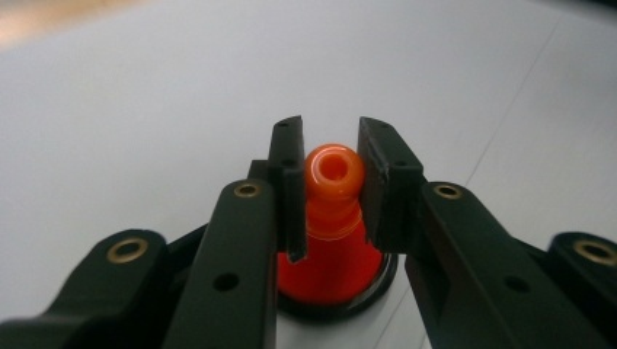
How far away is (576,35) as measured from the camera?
0.296m

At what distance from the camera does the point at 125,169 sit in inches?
6.32

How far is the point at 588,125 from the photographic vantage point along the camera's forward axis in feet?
0.706

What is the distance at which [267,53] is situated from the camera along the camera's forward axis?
0.235m

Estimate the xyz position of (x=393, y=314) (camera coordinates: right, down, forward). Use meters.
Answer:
(0.035, 0.057, 0.128)

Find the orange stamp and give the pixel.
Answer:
(332, 218)

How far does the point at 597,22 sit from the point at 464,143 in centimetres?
26.5

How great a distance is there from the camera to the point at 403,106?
0.211 metres

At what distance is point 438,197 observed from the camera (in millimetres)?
73

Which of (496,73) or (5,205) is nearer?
(5,205)

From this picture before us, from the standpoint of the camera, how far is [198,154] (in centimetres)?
17.0

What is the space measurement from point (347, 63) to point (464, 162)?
11.1 cm

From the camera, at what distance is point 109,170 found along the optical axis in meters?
0.159

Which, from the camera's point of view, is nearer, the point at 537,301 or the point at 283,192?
the point at 537,301

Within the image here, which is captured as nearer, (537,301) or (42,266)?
(537,301)

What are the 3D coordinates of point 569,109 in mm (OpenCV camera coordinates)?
(187, -47, 225)

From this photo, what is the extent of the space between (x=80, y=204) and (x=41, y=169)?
3.3 centimetres

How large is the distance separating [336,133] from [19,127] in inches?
6.93
